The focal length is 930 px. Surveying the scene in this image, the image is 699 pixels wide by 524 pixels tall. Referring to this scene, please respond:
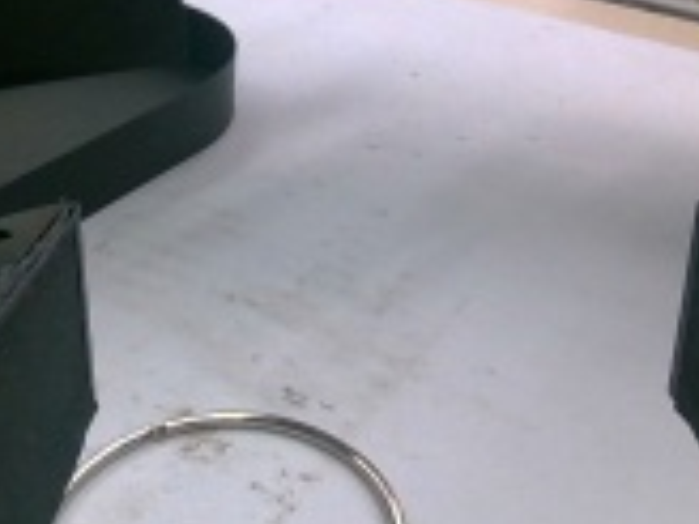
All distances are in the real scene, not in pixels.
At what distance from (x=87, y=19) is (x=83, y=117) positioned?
1.71 inches

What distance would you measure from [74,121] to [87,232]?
95 millimetres

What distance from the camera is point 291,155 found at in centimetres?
39.0

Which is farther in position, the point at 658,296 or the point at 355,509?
the point at 658,296

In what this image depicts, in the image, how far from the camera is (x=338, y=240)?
33.6 cm

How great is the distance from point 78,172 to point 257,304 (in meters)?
0.083

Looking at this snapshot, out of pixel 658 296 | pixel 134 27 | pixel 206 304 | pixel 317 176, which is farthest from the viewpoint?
pixel 134 27

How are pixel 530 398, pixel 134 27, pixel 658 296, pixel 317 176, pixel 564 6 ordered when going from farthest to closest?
pixel 564 6 > pixel 134 27 > pixel 317 176 > pixel 658 296 > pixel 530 398

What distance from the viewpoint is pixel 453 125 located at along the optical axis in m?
0.427

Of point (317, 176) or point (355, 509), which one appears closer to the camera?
point (355, 509)

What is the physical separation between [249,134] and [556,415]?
199 millimetres

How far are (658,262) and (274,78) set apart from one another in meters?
0.212

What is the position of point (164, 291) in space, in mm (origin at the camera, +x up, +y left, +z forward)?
(-10, 61, 300)

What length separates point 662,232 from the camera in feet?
1.186

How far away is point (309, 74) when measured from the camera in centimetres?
46.7

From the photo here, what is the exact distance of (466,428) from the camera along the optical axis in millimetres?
258

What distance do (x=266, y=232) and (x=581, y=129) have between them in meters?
0.176

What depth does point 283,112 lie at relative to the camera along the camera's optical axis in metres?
0.425

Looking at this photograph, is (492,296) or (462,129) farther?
(462,129)

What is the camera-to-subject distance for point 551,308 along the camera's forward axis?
1.021 ft

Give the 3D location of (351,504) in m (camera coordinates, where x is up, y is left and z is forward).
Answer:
(-0.061, 0.000, 0.232)

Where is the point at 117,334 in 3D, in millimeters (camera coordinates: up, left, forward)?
(-22, 71, 280)

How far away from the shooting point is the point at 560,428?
0.262 metres
